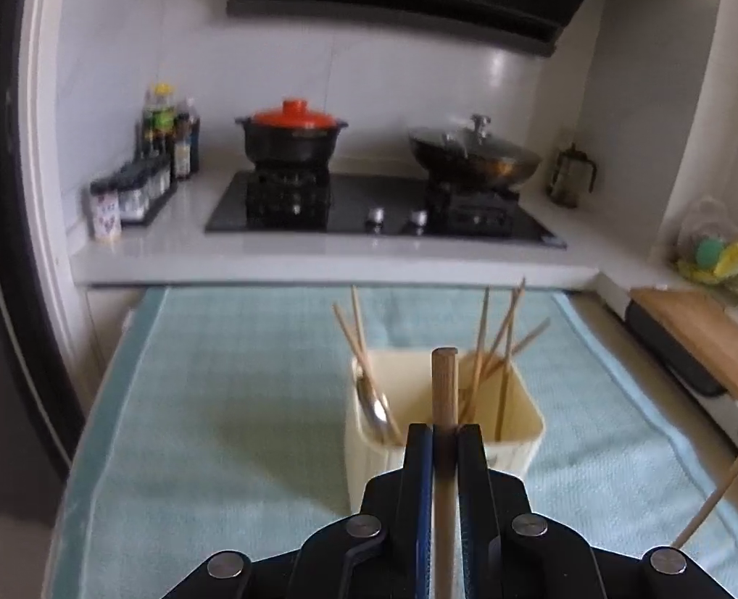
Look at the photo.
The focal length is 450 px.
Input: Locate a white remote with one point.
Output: Not found.
